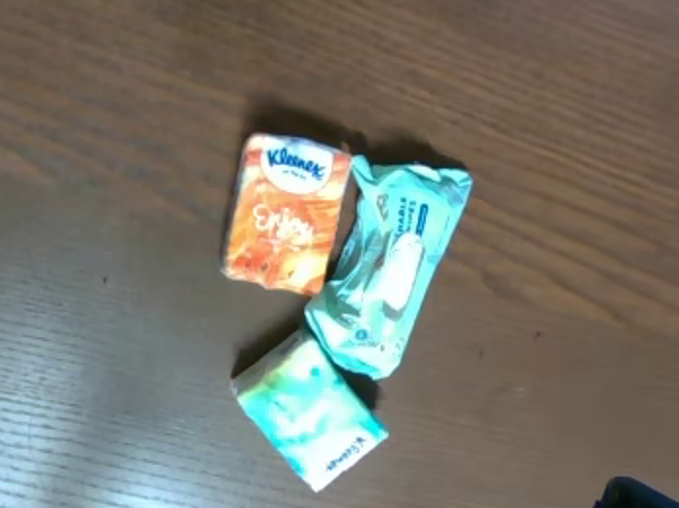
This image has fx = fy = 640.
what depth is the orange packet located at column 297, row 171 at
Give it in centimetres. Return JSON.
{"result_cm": 31.1}
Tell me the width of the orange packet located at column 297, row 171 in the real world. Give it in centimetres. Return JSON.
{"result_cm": 5.2}
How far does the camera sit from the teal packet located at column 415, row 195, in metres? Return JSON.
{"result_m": 0.323}
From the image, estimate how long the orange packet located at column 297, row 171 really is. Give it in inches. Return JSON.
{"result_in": 2.9}
